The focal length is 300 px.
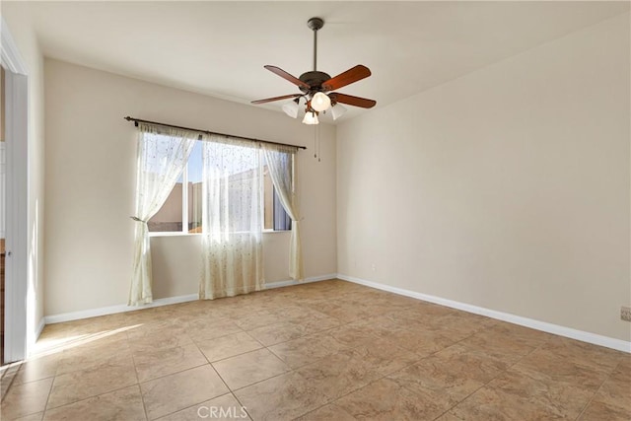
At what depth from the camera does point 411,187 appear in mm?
4570

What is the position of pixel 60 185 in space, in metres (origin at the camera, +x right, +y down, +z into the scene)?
(-2.94, -0.28, 3.49)

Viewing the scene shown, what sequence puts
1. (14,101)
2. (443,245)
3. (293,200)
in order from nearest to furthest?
(14,101)
(443,245)
(293,200)

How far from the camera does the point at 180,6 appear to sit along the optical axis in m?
2.63

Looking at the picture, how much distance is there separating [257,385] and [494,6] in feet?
11.9

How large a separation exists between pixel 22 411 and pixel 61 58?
3561mm

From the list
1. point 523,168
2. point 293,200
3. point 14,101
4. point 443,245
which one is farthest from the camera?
point 293,200

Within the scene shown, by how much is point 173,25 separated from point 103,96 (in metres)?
1.56

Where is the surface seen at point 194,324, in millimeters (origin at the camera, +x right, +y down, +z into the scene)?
(-1352, 1280, 3393)

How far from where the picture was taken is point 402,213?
4.70 m

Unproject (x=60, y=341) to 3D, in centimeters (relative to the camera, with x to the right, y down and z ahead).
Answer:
(-247, 127, 294)

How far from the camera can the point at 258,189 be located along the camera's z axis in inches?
196

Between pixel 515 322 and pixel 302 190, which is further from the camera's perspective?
pixel 302 190

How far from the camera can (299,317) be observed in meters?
3.62

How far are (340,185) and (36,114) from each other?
434 cm

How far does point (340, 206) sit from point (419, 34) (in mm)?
3335

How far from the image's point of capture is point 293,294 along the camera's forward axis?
15.5ft

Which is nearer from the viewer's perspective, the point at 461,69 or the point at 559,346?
the point at 559,346

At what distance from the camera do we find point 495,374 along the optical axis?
7.61 ft

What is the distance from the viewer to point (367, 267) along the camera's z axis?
5289mm

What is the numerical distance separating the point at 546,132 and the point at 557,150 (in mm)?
223

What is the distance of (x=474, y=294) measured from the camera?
12.5 ft

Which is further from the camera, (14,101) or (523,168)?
(523,168)
